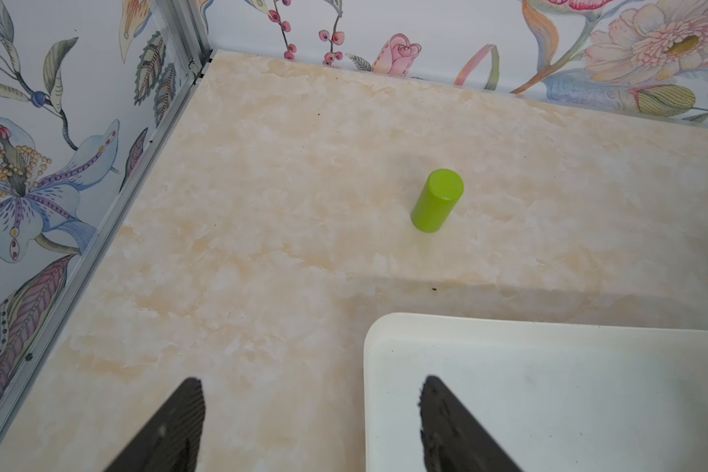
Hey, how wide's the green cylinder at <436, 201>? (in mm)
28 mm
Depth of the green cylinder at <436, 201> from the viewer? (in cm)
27.0 cm
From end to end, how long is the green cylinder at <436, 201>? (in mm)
61 mm
